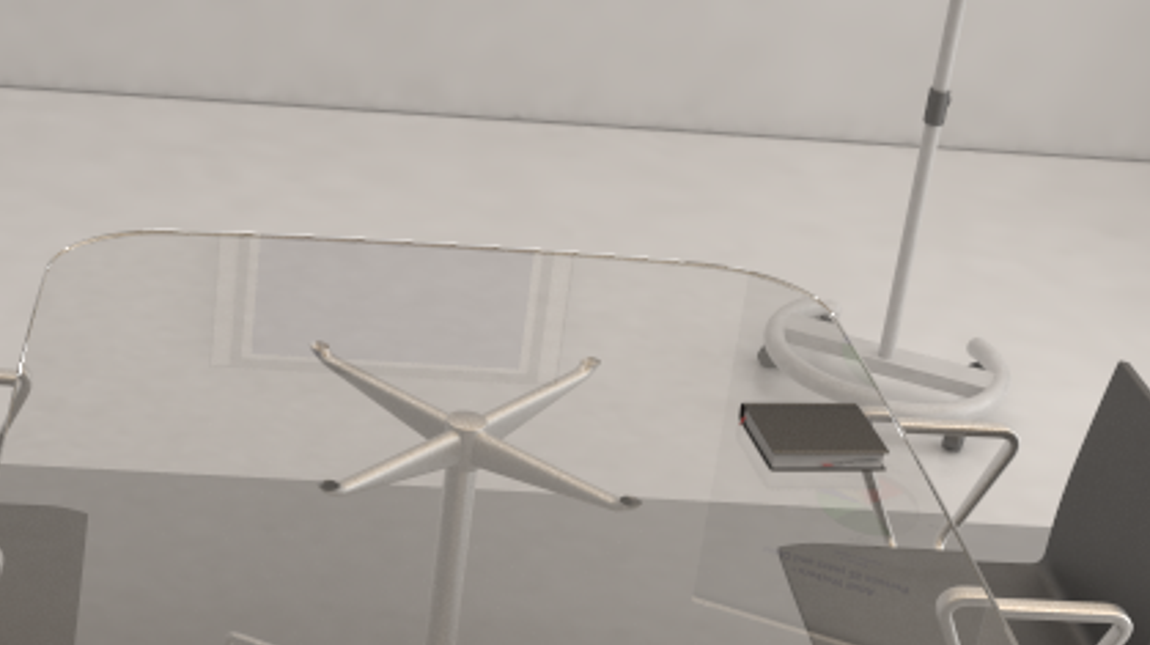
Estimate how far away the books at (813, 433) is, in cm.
365.3
